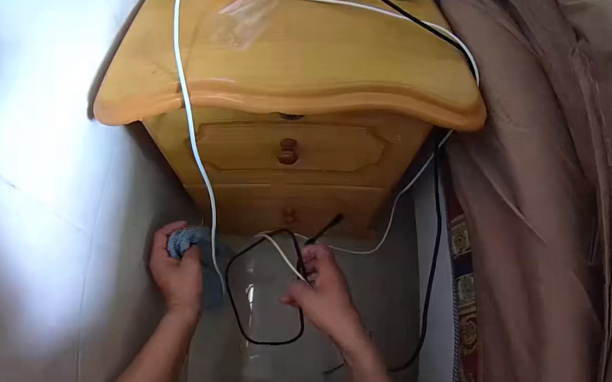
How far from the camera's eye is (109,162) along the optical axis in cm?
32.4

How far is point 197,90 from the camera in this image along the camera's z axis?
0.266 m

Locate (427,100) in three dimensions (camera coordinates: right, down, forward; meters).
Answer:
(0.109, -0.083, 0.262)

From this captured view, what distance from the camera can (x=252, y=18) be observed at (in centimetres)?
26.8

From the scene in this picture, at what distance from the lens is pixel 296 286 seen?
15.24 inches

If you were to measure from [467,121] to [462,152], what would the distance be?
0.073 metres

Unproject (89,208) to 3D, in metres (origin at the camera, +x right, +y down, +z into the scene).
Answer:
(-0.229, 0.010, 0.282)

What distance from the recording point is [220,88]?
263mm

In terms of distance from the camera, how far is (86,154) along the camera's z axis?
0.910ft

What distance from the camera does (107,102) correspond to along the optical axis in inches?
10.25

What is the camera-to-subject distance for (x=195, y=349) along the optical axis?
1.920 ft

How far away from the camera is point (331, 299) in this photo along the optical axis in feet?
1.184

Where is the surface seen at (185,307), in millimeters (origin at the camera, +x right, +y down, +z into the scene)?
(-153, 146, 364)

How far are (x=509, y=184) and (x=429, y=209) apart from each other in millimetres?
295

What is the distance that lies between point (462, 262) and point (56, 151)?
459 millimetres
